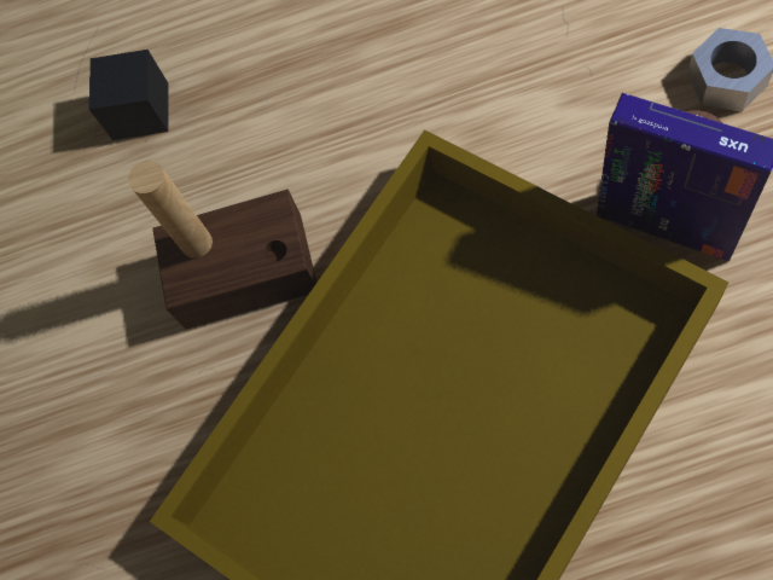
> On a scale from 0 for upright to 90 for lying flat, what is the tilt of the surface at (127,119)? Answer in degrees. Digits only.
0
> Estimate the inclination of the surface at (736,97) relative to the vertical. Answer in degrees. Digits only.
1
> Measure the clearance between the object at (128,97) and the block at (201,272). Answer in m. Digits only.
0.066
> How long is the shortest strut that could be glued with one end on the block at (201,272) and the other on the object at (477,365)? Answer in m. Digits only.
0.008
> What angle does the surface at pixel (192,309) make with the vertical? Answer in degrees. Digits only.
0
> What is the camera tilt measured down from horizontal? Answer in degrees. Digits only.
67
